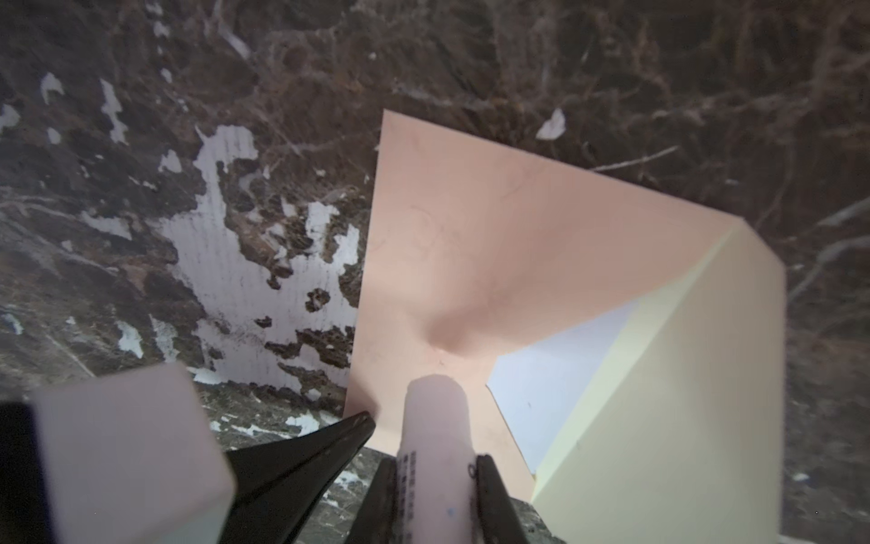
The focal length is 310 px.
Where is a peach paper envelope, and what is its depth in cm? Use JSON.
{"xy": [590, 297], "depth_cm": 11.1}
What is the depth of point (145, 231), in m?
0.134
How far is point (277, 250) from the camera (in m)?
0.127
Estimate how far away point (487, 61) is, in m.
0.087
